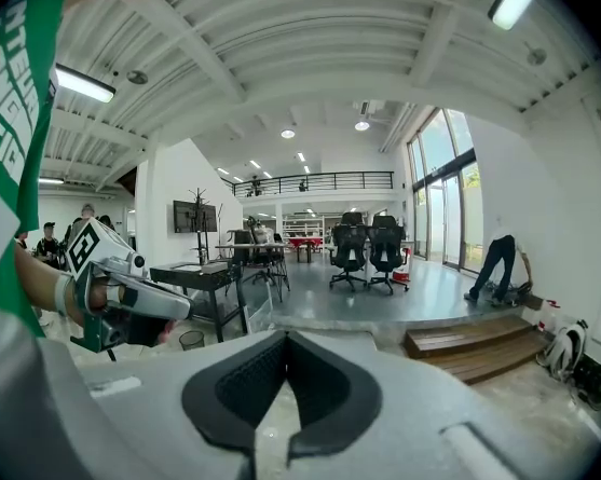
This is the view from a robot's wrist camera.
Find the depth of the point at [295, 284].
2.79 m

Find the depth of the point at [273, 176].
7.53 m

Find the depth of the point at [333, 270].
3.77 m

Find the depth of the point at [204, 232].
3.50 m

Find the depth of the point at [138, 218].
2.10 m

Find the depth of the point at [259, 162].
7.24 m

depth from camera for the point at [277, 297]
2.18 m

